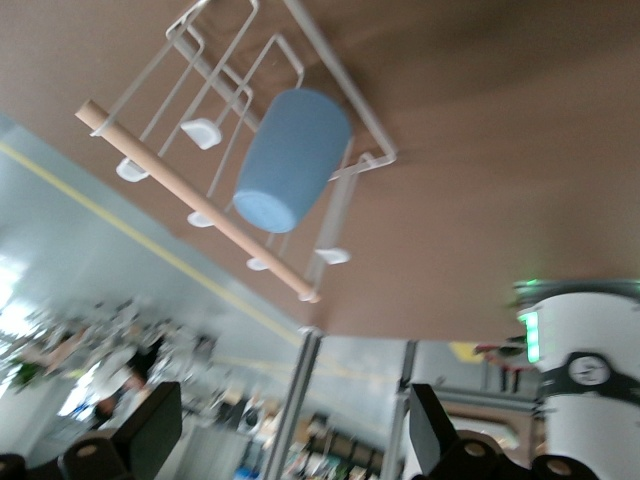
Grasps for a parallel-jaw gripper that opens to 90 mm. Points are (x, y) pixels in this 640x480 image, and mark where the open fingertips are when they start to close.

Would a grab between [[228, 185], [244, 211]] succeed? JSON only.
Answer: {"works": false, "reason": "too_narrow"}

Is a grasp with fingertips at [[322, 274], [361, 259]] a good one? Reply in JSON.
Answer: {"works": false, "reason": "finger_hits_object"}

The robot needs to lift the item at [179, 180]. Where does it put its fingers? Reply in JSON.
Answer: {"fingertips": [[226, 205], [247, 192]]}

